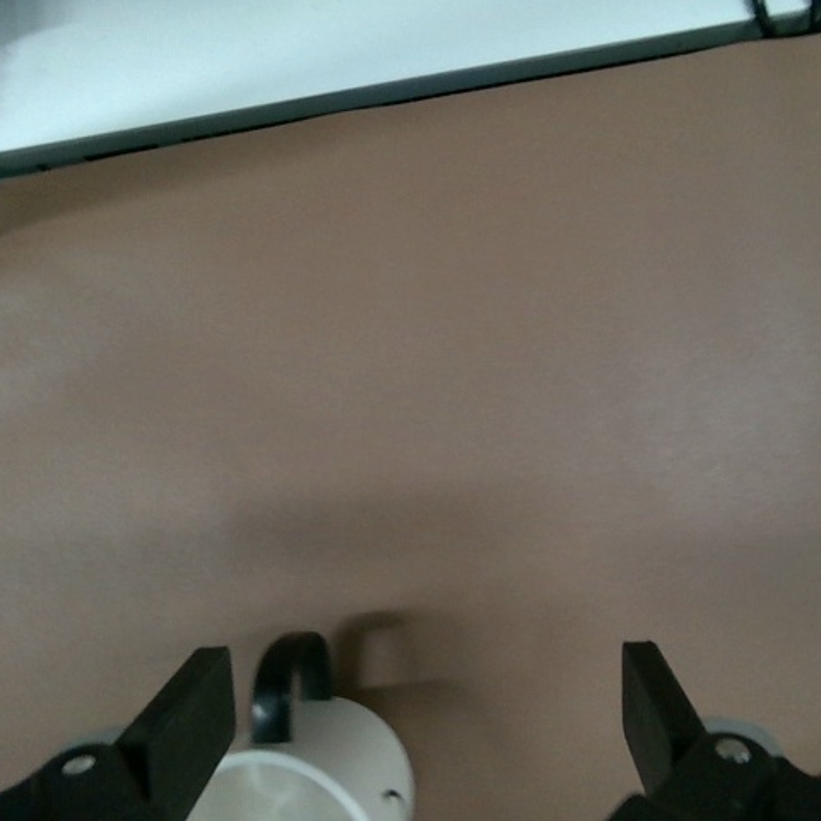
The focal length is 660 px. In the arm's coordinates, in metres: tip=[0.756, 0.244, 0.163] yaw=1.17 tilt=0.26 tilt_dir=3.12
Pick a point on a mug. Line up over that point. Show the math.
Mug: at (322, 760)
Where the gripper would land: (480, 574)
Gap right in the image: about -0.056 m
Gap up in the image: about -0.062 m
Image right, in the arm's axes = (cos(yaw), sin(yaw)) = (cos(1.17), sin(1.17)) = (0.390, 0.921)
Image up, in the arm's axes = (-sin(yaw), cos(yaw)) = (-0.921, 0.390)
Move = gap right * image right + gap up * image up = -0.056 * (0.390, 0.921) + (-0.062) * (-0.921, 0.390) = (0.035, -0.076) m
New position = tip + move = (0.756, 0.244) + (0.035, -0.076) = (0.791, 0.168) m
Length of the move = sqrt(0.035^2 + (-0.076)^2) = 0.084 m
Lined up to begin with (within 0.02 m)? 0.084 >= 0.02, so no
